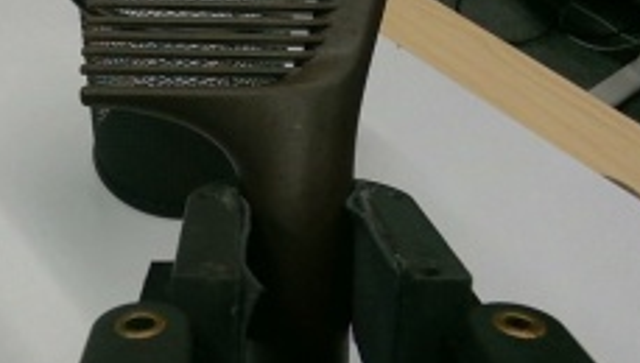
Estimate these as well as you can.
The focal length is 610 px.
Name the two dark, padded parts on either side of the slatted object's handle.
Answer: Gripper fingers
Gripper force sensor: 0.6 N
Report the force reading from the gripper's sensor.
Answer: The gripper force sensor reads 0.6 N.
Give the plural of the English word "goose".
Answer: Geese
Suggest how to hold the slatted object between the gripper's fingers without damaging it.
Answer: Grip its handle gently, avoiding the slats.
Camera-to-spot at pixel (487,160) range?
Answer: Its depth is about 322 millimeters.
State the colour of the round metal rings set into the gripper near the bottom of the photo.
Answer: Brass or gold
